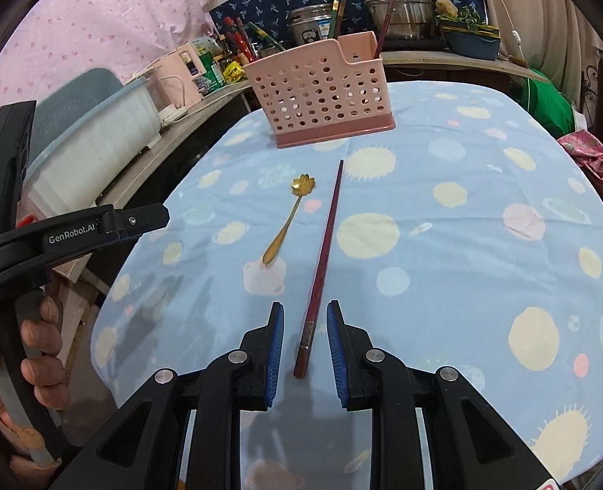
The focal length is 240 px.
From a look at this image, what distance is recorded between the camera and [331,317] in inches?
4.11

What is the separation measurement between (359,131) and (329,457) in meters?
0.36

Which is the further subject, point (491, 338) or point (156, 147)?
point (156, 147)

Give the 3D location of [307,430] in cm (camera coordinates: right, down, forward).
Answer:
(0.3, 11.4, 11.9)

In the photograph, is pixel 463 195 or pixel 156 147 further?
pixel 156 147

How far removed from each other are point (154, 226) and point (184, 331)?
4.11 inches

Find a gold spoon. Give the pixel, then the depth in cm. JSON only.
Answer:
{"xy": [289, 222], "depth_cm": 24.4}

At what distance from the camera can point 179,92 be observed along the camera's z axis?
0.65 meters

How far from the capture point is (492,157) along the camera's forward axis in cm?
20.7

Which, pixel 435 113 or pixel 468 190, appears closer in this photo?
pixel 468 190

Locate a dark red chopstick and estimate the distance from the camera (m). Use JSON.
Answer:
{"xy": [323, 261], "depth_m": 0.198}

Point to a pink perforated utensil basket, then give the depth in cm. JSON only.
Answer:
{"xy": [323, 99], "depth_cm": 29.1}

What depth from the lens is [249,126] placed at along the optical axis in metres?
0.50

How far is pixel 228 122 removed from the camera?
742mm

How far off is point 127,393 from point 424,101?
59.9 centimetres

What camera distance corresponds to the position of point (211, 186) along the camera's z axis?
0.36 m

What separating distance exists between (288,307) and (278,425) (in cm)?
8.8

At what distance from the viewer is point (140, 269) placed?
0.29 meters

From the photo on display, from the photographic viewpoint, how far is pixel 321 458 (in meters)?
0.10

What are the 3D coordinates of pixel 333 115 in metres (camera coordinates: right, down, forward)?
(0.043, -0.180, 0.304)
